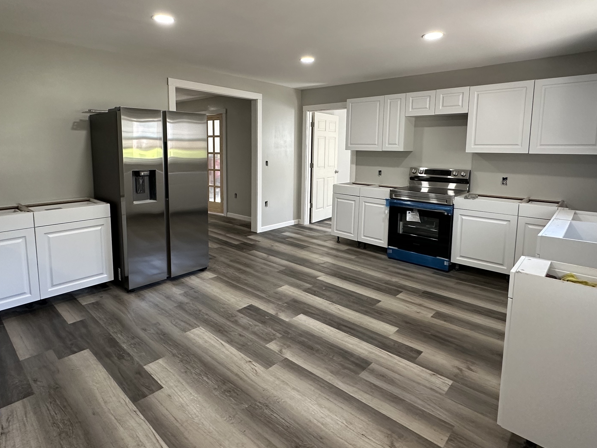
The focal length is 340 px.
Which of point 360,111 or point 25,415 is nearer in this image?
point 25,415

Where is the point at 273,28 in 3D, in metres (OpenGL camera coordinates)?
(-0.22, 1.66, -2.68)

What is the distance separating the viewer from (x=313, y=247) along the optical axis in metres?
5.01

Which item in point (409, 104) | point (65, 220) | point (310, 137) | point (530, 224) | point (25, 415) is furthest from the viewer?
point (310, 137)

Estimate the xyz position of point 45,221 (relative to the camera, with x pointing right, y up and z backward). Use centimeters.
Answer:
(-221, 4, -287)

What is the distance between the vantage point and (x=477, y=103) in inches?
153

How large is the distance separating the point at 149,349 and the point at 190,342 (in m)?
0.28

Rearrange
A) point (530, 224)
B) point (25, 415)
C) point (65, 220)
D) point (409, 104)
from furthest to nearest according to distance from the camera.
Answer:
point (409, 104) > point (530, 224) > point (65, 220) > point (25, 415)

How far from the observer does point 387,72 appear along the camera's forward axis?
14.5 feet

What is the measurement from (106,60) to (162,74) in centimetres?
63

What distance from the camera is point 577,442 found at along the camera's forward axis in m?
1.63

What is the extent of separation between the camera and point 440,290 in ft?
12.1

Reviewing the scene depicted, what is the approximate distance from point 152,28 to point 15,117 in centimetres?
153

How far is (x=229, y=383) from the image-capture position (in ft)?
7.21

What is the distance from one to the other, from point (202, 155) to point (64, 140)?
4.48 ft

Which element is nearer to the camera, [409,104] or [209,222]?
[409,104]

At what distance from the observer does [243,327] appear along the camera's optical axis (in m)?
2.81

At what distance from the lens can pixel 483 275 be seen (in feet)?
13.7

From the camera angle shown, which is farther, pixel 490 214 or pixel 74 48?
pixel 490 214

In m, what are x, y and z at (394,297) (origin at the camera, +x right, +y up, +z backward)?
(0.92, -0.68, -3.46)

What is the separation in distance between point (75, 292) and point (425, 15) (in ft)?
13.0

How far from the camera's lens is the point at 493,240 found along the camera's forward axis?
3.88m

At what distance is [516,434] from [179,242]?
309 cm
